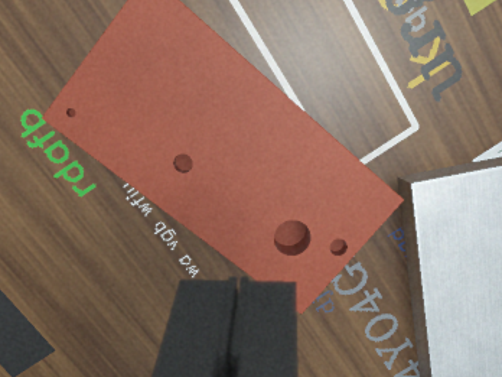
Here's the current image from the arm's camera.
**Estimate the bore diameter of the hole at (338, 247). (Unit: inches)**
0.4

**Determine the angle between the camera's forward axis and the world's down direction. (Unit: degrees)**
10

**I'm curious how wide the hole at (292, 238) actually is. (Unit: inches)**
0.8

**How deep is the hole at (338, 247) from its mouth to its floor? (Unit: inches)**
0.3

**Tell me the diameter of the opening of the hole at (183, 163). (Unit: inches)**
0.4

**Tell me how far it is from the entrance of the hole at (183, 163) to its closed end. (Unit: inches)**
0.3

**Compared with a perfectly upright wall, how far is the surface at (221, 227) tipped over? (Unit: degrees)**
90

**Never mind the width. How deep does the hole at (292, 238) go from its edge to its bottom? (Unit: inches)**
0.7

